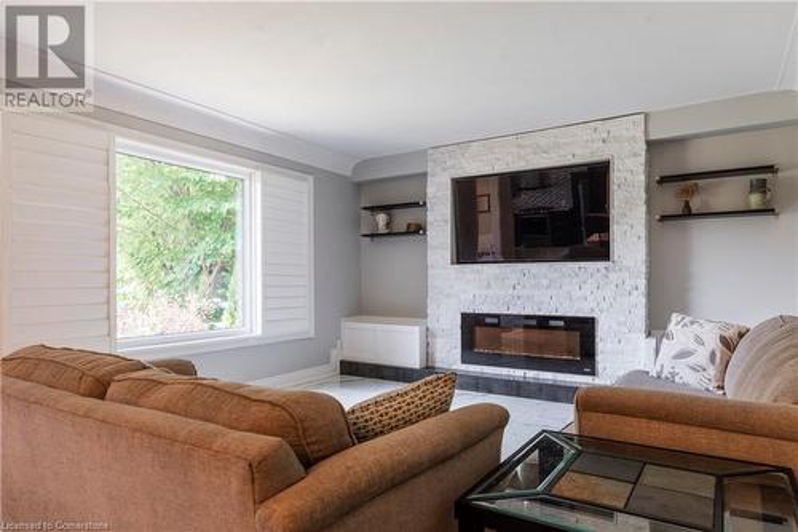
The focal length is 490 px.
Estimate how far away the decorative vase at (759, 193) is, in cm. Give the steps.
Edge pixels: (759, 177), (759, 209)
Actual span ≈ 24.6 cm
Span in the image = 209 − 177 = 32 px
Distance = focal length × actual span ÷ span in the image = 490 × 24.6 ÷ 32 = 376.7 cm
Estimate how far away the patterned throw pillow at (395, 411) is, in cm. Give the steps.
Edge pixels: (349, 427), (456, 387)
Actual span ≈ 33.7 cm
Span in the image = √((456 − 349)² + (427 − 387)²) = 114 px
Distance = focal length × actual span ÷ span in the image = 490 × 33.7 ÷ 114 = 144.9 cm
